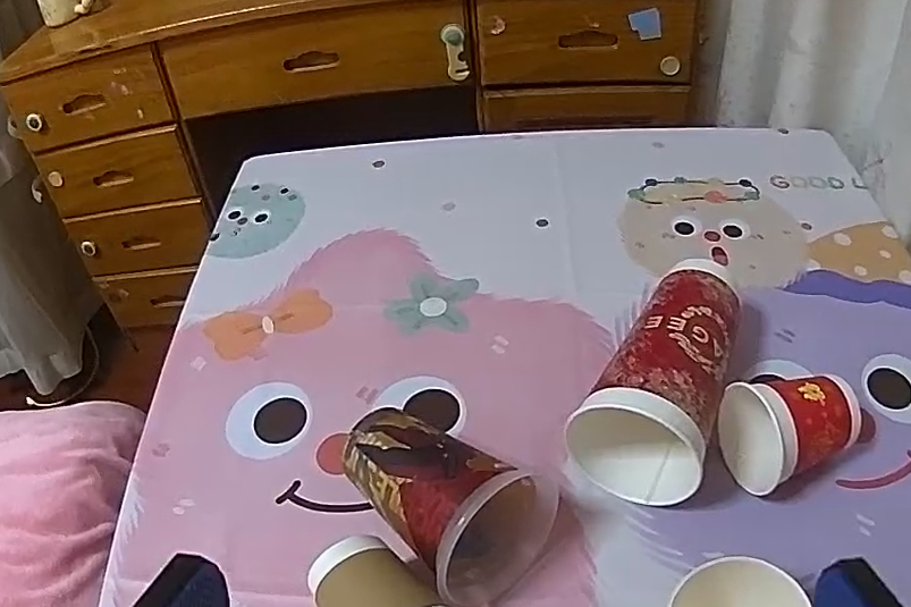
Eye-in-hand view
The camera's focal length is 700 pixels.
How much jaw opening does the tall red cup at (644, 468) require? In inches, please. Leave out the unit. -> 3.0
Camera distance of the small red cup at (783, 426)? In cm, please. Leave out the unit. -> 42.2
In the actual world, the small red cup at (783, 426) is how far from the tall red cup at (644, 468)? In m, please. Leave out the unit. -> 0.099
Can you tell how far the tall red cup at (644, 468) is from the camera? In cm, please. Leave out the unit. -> 46.5
